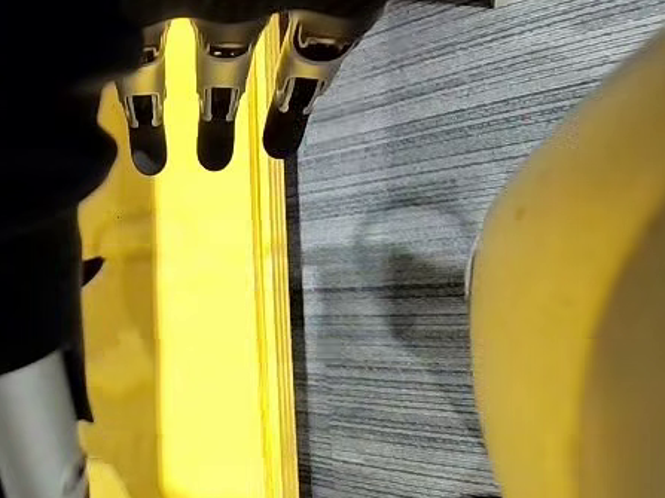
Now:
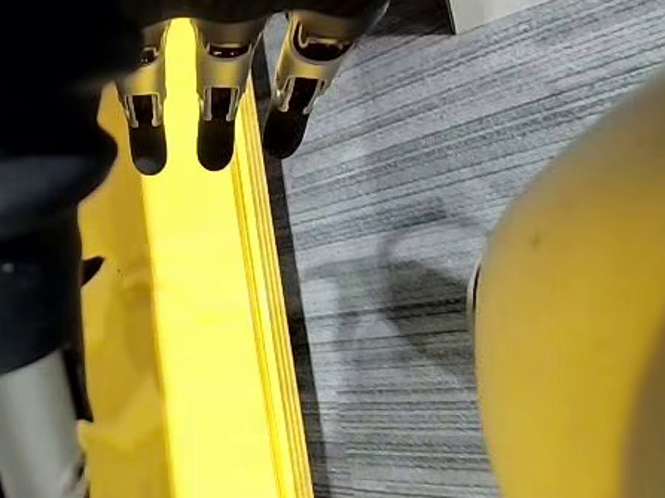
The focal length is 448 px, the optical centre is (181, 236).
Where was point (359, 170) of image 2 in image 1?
[376, 142]
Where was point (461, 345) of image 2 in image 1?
[455, 329]
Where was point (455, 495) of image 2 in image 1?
[431, 473]
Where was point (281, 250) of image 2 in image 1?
[291, 218]
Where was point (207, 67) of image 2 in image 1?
on the gripper
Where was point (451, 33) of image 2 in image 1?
[488, 6]
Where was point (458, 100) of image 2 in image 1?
[487, 78]
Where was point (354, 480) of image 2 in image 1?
[334, 451]
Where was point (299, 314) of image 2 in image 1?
[299, 285]
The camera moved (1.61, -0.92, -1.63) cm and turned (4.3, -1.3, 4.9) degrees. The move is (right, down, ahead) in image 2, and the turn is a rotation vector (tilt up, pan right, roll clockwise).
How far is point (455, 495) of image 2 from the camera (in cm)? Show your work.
Match in image 1: (431, 473)
Lens distortion: small
Corrected for the turn = (431, 473) rotated by (-4.3, 1.3, -4.9) degrees = (478, 497)
Parallax in x = 478 - 455 = 23 px
Pixels from centre = 478 - 181 = 297 px
Depth = (focal length * move right - pixels from centre * move ahead) / parallax = (448 * 1.61 - 297 * (-1.63)) / 23 = (721.28 - (-484.11)) / 23 = 1205.39 / 23 = 52.4 cm
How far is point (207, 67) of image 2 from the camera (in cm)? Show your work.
Match in image 1: it moves with the camera, so can't triangulate
Estimated depth ≈ 13.1 cm
